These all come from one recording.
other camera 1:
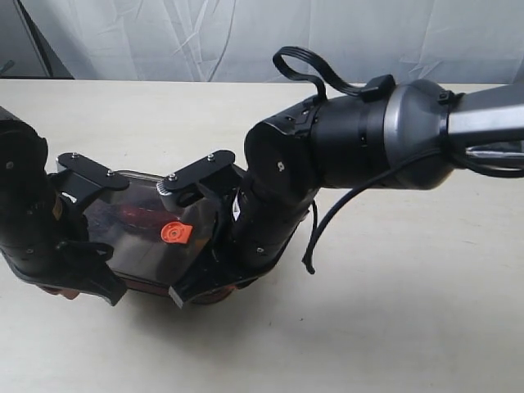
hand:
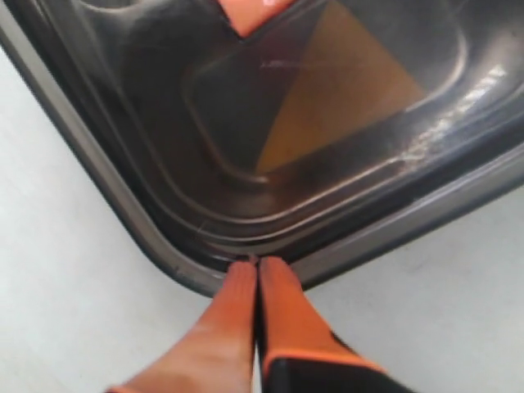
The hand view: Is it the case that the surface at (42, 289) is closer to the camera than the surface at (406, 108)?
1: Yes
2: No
2
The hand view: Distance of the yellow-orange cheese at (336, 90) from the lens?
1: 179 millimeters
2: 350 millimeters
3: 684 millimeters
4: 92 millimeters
1
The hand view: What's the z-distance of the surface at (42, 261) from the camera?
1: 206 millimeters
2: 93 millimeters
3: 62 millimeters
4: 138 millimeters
1
